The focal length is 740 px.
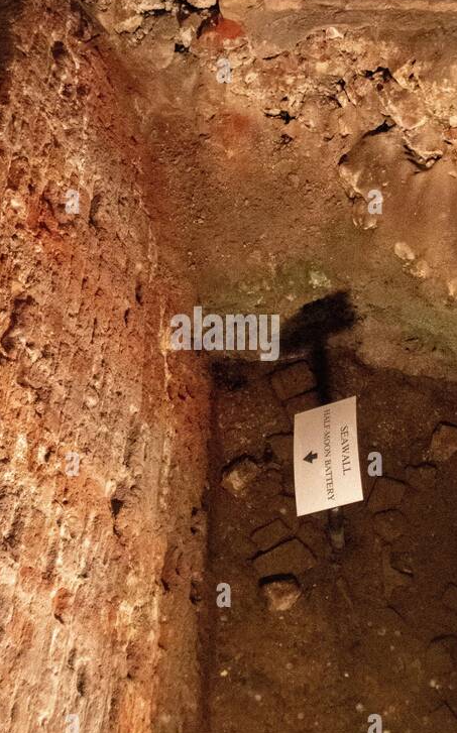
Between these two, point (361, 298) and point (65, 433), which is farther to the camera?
point (361, 298)

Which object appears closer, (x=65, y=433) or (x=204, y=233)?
(x=65, y=433)

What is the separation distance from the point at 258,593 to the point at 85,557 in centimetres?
140

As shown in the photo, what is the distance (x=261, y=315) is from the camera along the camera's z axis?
4285 millimetres

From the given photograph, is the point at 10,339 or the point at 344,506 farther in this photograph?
the point at 344,506

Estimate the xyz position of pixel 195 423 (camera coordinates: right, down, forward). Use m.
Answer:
(-0.18, 0.32, 4.06)

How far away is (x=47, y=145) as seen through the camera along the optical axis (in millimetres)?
2750

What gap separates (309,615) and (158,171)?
242cm

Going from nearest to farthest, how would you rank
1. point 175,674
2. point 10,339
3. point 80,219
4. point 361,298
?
point 10,339
point 80,219
point 175,674
point 361,298

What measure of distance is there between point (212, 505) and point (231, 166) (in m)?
1.84

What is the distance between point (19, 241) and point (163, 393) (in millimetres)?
1375

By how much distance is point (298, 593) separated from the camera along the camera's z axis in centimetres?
387

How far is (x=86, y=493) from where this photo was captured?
2.84m

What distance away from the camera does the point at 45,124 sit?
9.04ft

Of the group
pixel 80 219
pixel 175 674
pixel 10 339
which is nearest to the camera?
pixel 10 339

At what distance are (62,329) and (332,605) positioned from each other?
214cm

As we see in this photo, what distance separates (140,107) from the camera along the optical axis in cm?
360

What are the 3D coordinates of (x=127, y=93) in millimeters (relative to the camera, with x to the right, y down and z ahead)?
(-476, -1286, 3512)

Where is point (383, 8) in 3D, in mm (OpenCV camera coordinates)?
(643, -1483, 3104)

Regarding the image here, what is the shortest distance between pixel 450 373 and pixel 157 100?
7.23 feet

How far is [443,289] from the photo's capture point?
3.93 m

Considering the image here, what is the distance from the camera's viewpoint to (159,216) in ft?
12.6

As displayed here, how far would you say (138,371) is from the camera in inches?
134
